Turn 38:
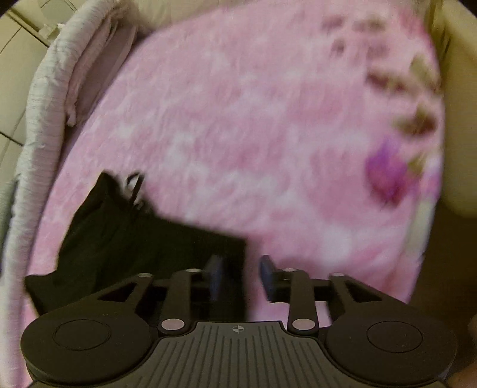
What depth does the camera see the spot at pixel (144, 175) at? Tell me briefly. Looks like 12.7 in.
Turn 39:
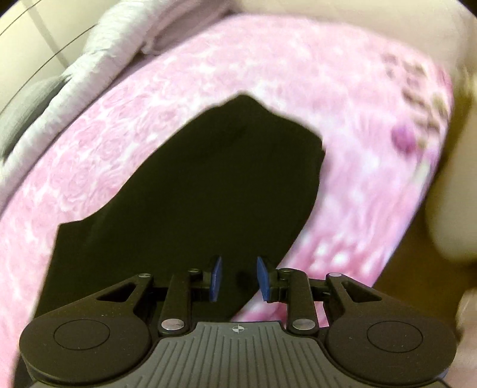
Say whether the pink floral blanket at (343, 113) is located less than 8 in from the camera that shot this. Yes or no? no
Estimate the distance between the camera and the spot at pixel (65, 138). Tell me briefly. 20.8 in or so.
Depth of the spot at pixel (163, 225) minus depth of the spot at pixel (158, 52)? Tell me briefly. Approximately -15.6 in.
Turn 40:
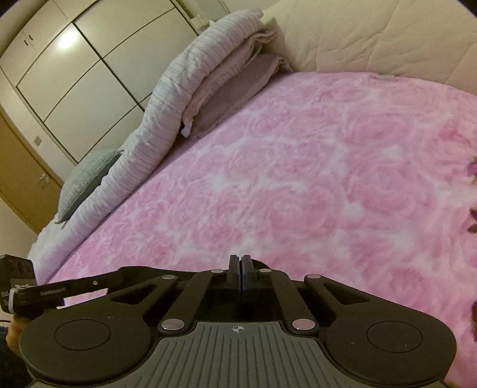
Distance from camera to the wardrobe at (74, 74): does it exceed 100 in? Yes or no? no
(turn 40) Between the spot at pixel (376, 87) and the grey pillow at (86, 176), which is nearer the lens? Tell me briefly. The spot at pixel (376, 87), it seems.
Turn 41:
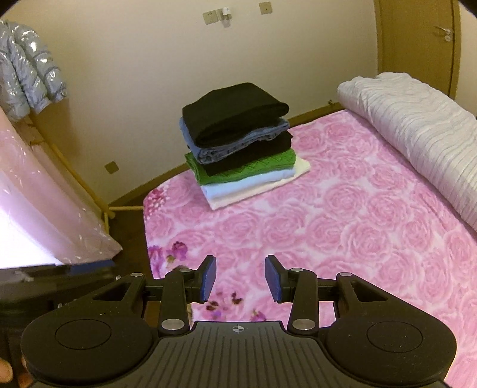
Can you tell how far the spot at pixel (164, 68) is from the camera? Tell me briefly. That's 44.3 in.
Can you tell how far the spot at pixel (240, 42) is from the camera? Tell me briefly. 46.1 in.
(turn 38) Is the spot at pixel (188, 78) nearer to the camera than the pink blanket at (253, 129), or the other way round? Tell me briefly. Should be the pink blanket at (253, 129).
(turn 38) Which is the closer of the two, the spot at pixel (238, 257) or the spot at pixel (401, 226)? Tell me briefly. That's the spot at pixel (401, 226).
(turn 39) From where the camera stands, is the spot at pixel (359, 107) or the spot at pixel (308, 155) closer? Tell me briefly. That would be the spot at pixel (308, 155).
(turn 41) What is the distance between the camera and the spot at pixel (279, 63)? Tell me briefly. Looks like 54.0 in.
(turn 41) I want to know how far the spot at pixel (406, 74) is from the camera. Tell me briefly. 30.1 in or so.
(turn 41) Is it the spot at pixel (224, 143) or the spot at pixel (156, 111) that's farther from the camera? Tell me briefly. The spot at pixel (156, 111) is the farther one.
